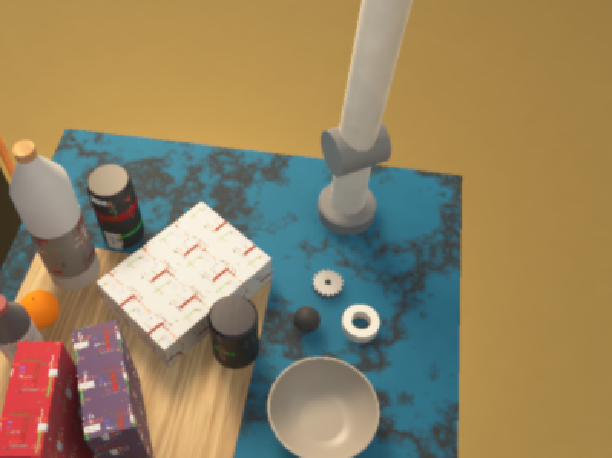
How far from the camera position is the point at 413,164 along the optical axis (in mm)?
2592

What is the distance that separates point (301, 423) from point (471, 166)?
68.86 inches

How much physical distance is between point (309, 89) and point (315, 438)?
1.980 metres

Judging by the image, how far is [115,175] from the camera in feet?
3.645

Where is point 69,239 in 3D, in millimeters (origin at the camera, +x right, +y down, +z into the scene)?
(-365, 17, 1051)

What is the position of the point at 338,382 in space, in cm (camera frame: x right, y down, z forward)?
(4.8, 23.1, 106.2)

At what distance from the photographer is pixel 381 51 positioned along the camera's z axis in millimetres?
911

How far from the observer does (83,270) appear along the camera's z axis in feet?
3.694

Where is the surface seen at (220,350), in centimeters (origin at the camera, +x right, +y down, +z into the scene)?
(-12.9, 18.2, 104.0)

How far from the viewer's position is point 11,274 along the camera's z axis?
1168 millimetres

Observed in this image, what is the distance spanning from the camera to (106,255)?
120.0cm

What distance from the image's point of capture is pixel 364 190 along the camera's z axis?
1189 millimetres

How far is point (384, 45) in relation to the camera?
903mm

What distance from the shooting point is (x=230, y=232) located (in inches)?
45.76

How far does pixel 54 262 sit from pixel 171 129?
5.372 ft
